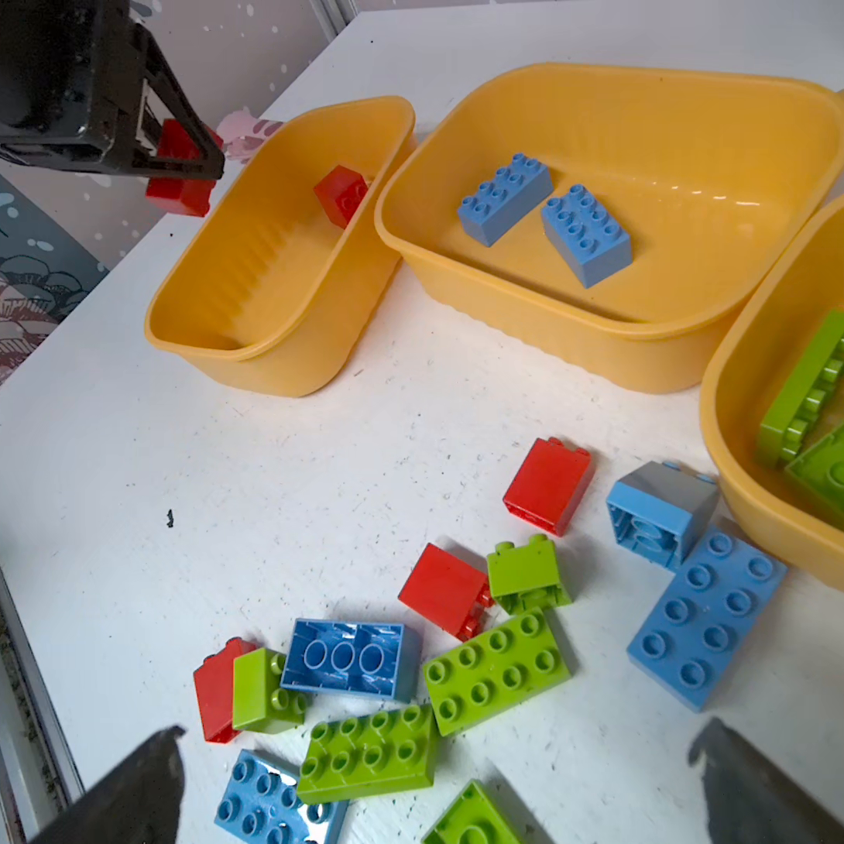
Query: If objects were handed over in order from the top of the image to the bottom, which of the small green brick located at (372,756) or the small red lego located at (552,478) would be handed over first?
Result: The small red lego.
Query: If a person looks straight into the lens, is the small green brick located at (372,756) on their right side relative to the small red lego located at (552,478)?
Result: Yes.
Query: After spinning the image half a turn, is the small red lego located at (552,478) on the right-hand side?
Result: No.
